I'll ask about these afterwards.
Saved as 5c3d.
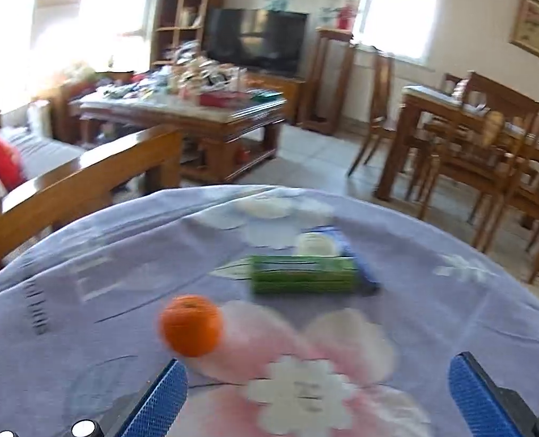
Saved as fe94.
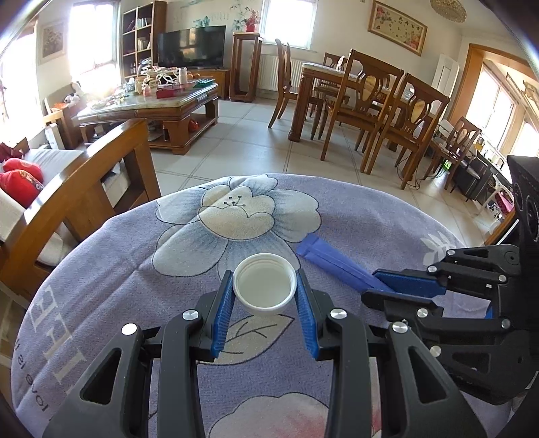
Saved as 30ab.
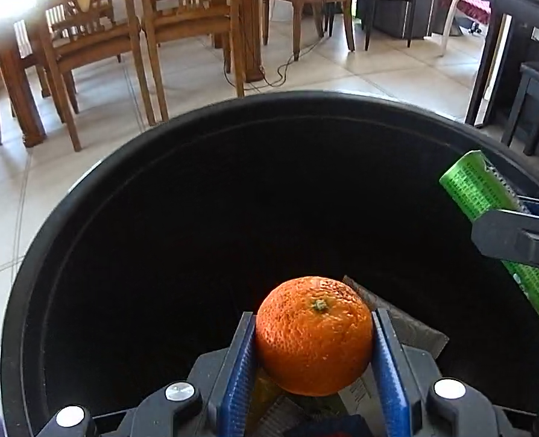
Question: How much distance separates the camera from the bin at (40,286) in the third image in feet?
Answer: 0.4 feet.

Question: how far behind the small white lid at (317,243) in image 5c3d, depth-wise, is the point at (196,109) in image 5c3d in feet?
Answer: 4.8 feet.

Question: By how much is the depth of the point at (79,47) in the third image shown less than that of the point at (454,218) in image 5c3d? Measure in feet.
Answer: 2.0 feet.

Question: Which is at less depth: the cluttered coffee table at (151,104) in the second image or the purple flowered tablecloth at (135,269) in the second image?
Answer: The purple flowered tablecloth.

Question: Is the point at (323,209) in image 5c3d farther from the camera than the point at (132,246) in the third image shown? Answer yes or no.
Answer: Yes.

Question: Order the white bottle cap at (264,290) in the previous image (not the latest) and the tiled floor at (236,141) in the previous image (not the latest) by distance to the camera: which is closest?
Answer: The white bottle cap.

